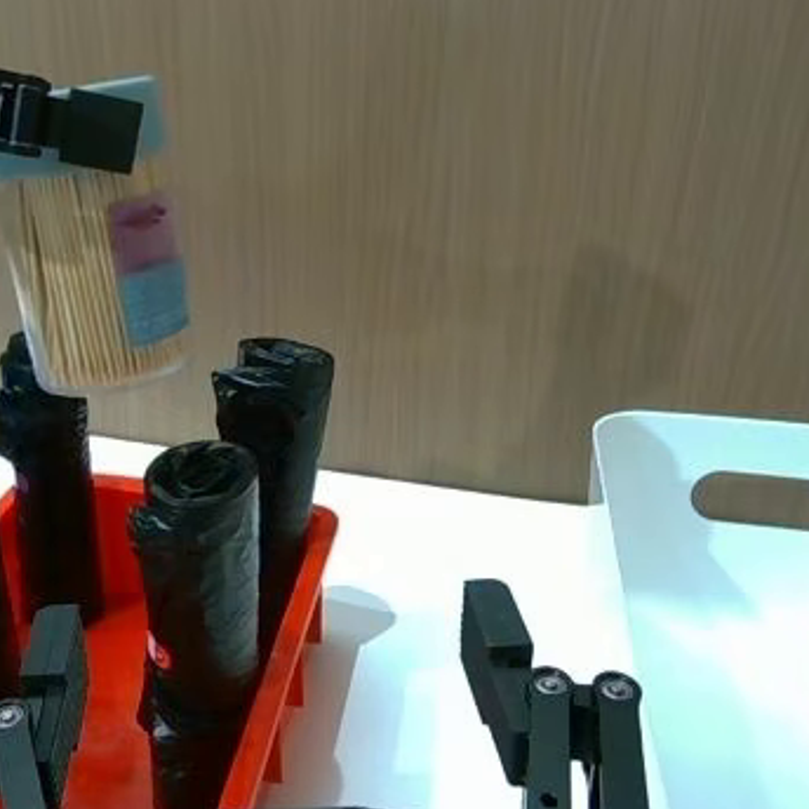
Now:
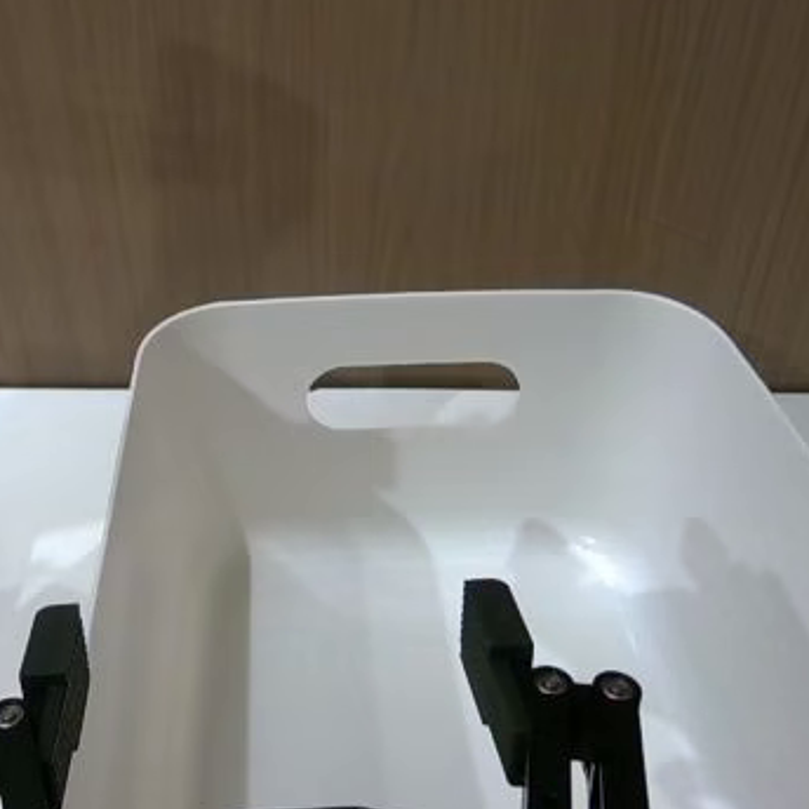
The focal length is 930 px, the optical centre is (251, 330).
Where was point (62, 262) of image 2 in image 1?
[480, 390]
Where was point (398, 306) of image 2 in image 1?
[771, 430]
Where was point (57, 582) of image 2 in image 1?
hidden
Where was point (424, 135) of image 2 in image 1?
[779, 324]
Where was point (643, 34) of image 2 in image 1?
out of view
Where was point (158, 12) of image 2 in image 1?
[595, 223]
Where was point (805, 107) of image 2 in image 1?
out of view
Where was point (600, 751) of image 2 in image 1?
on the gripper
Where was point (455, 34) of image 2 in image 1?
out of view
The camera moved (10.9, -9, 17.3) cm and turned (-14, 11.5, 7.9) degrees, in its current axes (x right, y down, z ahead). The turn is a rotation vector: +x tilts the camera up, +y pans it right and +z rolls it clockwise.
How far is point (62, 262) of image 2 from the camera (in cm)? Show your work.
In image 1: (480, 390)
Lens distortion: small
With the camera's turn undone = (480, 390) rotated by (14, -11.5, -7.9) degrees = (281, 143)
Shift in x = 281 - 62 = 219 px
Pixels from centre = 281 - 251 = 30 px
Depth = (focal length × move right - pixels from centre × move ahead) / shift = (930 × 10.9 - 30 × 17.3) / 219 = (10137 - 519) / 219 = 9618 / 219 = 43.9 cm
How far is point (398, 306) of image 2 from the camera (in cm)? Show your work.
In image 1: (771, 430)
Lens distortion: small
With the camera's turn undone = (771, 430) rotated by (14, -11.5, -7.9) degrees = (545, 147)
Shift in y = 147 - 306 = -159 px
Pixels from centre = 147 - 330 = -183 px
Depth = (focal length × move down - pixels from centre × move ahead) / shift = (930 × (-9) - (-183) × 17.3) / (-159) = (-8370 - (-3165.9)) / (-159) = -5204.1 / (-159) = 32.7 cm
